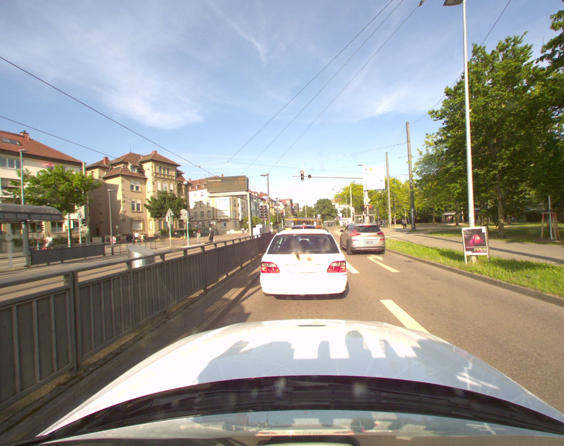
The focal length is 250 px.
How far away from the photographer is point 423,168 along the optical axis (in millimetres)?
23344

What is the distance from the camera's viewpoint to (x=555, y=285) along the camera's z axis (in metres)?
4.46

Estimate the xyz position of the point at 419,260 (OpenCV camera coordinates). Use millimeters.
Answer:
(5603, 1502, 9523)

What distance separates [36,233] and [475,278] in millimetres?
50964

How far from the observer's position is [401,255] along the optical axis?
1131cm

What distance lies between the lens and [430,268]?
7.87 meters

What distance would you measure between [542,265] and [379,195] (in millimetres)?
49692

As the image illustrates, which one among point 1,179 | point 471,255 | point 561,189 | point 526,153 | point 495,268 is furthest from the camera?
point 1,179

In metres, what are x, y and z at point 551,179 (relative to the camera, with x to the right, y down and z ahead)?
(13.31, -2.13, 10.96)

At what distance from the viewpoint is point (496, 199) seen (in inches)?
572

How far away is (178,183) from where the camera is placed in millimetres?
56859

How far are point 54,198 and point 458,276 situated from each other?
135ft

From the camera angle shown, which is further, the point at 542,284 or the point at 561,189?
the point at 561,189

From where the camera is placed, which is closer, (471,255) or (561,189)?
(471,255)

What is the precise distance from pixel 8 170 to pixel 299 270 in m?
49.0

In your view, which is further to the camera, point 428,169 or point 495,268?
point 428,169

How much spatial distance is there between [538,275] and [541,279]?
1.66 feet

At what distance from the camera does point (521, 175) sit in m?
13.5

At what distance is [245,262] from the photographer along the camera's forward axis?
881 cm

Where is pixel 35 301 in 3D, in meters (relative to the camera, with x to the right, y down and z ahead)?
(-6.05, 1.93, 6.65)

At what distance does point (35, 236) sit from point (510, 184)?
53.0 m

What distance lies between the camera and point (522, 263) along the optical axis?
20.5 feet

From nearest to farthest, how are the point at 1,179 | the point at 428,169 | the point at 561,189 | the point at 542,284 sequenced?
1. the point at 542,284
2. the point at 561,189
3. the point at 428,169
4. the point at 1,179
